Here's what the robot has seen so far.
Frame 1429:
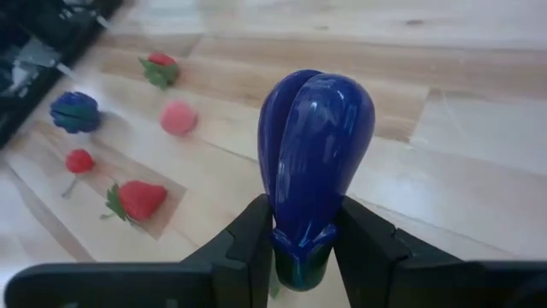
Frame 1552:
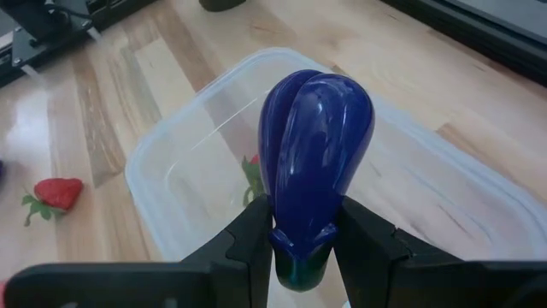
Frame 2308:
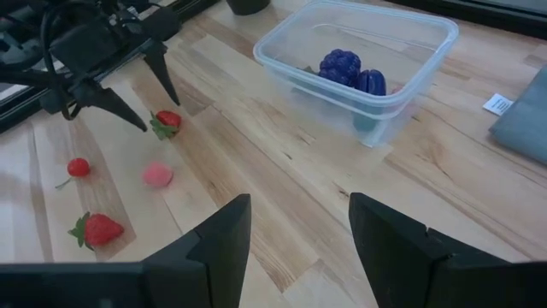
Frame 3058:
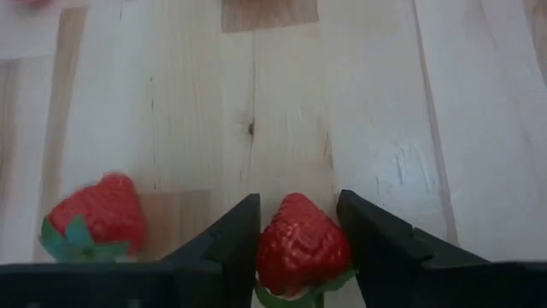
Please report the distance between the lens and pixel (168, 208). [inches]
Close to 4.4 inches.
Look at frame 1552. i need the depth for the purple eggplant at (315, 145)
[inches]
About 3.1 inches from the camera.
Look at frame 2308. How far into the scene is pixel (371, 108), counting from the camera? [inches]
9.1 inches, roughly.
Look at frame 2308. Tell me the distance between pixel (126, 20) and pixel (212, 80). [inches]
~5.7 inches
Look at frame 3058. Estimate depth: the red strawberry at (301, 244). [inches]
That's 3.2 inches.
